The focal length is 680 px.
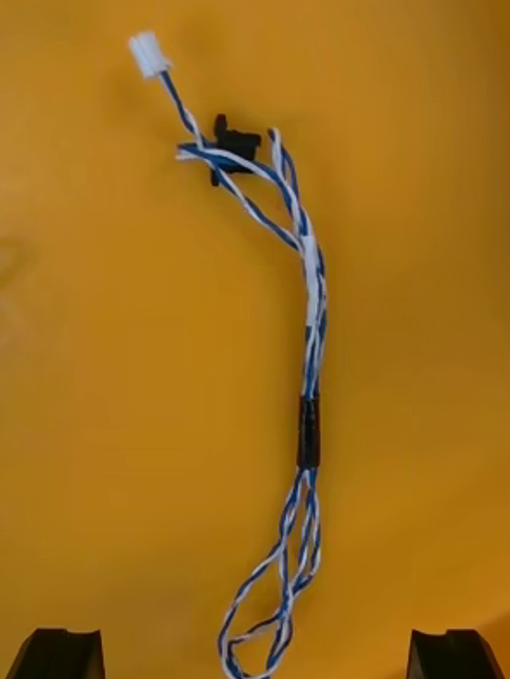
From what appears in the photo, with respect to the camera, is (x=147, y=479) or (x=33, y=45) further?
(x=147, y=479)

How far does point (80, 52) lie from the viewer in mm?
142

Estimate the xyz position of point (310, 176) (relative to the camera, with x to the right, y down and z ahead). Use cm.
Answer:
(1.3, -3.7, 15.4)

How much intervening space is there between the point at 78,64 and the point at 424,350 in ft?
0.343

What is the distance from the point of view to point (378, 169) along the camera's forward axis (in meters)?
0.155

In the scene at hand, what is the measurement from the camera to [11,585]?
7.40 inches

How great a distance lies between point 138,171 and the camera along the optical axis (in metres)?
0.151

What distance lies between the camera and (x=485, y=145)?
0.506 ft

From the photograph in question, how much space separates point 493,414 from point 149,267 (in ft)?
0.316

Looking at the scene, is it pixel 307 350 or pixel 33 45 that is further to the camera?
pixel 307 350

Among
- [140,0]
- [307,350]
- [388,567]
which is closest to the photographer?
[140,0]

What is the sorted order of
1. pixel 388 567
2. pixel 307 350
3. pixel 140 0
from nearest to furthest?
pixel 140 0
pixel 307 350
pixel 388 567

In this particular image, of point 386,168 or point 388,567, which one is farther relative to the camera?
point 388,567

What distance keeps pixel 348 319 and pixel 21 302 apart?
0.257 feet

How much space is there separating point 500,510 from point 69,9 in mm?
165

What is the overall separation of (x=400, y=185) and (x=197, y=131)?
48 mm

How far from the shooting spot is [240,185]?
15.3 centimetres

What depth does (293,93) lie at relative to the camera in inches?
5.82

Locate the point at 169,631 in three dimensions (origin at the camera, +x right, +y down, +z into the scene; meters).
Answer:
(-0.024, 0.084, 0.197)

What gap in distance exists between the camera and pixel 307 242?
0.496ft

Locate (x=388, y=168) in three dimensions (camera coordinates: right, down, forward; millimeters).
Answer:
(31, -39, 155)

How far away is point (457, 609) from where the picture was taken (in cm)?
20.0
